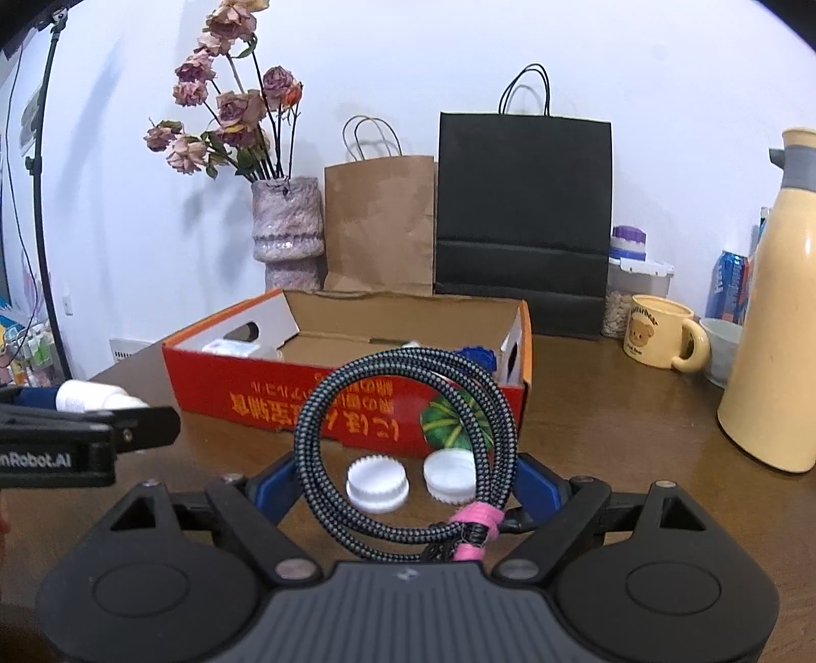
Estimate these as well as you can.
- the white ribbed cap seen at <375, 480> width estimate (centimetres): 4
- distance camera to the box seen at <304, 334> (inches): 20
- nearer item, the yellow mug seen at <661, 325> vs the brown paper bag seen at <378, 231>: yellow mug
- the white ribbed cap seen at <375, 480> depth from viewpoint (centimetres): 23
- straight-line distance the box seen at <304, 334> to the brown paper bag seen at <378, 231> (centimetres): 21
